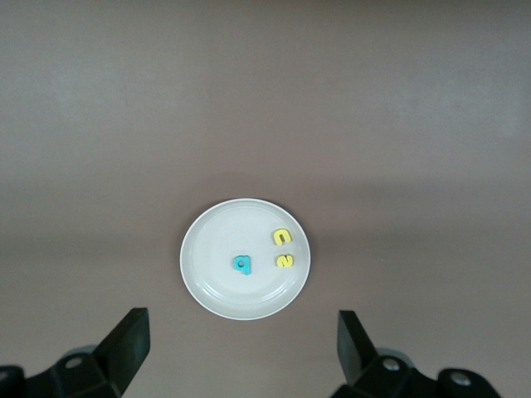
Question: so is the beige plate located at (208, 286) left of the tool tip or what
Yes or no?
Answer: yes

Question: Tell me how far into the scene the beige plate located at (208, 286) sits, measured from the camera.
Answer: 512 mm

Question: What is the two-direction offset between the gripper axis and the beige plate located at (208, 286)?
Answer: left: 80 mm, down: 118 mm

